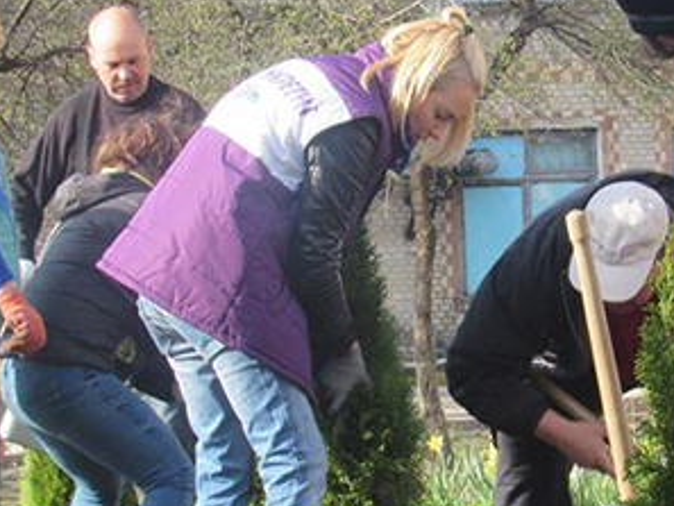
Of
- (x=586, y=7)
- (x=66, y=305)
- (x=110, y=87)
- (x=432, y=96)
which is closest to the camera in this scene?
(x=432, y=96)

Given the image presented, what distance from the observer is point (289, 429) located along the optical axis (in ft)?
15.6

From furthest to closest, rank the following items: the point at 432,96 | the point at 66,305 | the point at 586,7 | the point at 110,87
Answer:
the point at 586,7
the point at 110,87
the point at 66,305
the point at 432,96

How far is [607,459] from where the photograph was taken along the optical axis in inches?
196

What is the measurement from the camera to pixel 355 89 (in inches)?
183

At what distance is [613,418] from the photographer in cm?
469

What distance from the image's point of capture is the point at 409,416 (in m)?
5.82

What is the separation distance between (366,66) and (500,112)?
37.5ft

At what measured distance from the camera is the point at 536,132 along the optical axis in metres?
23.2

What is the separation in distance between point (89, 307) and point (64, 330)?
0.34 feet

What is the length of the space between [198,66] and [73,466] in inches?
266

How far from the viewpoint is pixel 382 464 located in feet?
18.9

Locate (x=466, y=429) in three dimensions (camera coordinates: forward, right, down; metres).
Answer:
(16.70, 1.13, 1.54)

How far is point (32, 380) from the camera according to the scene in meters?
5.54

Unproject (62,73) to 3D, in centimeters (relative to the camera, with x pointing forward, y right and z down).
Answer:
(1348, -194, -127)

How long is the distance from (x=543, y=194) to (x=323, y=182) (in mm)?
22358

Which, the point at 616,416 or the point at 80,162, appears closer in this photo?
the point at 616,416

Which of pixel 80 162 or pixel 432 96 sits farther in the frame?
pixel 80 162

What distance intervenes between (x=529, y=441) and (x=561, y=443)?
320 millimetres

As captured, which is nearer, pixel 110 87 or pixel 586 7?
pixel 110 87

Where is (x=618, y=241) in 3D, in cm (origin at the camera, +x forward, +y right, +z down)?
(468, 69, -3)

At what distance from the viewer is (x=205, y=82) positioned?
40.7 ft

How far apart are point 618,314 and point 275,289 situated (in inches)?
35.2
